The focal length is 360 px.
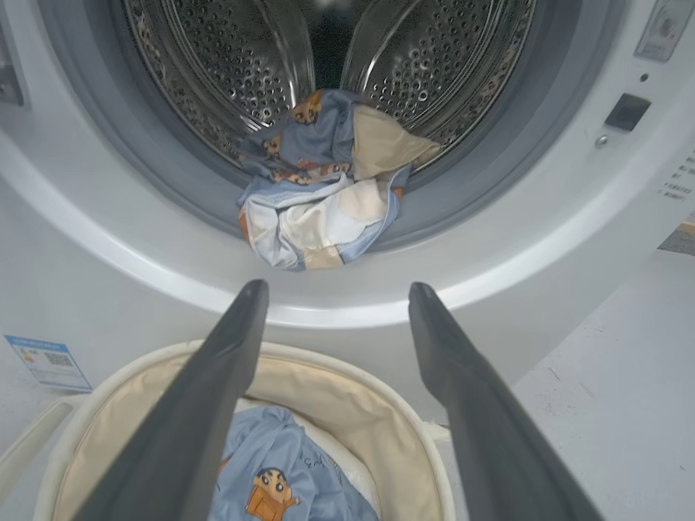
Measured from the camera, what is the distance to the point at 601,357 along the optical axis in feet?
2.495

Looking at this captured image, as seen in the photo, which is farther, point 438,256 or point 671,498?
point 671,498

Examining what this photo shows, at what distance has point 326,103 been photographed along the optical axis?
1.133 ft

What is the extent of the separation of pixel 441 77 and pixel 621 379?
2.318 feet

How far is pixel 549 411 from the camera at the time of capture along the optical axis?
2.098 feet

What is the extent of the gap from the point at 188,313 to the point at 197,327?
0.023m

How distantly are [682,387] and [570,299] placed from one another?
0.690 metres

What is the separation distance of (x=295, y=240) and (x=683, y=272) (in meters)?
1.333

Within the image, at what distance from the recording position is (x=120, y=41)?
0.247 meters

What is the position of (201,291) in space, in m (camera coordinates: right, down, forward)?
(-0.141, 0.031, 0.343)

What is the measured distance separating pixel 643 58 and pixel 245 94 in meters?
0.532

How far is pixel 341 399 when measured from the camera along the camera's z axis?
0.390 m

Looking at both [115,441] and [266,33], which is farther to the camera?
[266,33]

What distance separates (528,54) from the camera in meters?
0.240

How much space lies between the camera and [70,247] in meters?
0.287

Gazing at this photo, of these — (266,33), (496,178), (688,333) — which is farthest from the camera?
(688,333)

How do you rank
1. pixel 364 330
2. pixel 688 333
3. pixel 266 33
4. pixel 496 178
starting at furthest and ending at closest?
pixel 688 333
pixel 266 33
pixel 364 330
pixel 496 178

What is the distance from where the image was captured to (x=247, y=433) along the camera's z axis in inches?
14.07

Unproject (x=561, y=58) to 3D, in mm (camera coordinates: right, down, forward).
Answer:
(133, -126, 214)

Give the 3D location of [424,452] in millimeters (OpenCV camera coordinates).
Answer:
(71, 178, 330)

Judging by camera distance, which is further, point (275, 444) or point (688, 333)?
point (688, 333)

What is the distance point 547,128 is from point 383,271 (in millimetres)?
180

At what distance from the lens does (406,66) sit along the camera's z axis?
0.551m
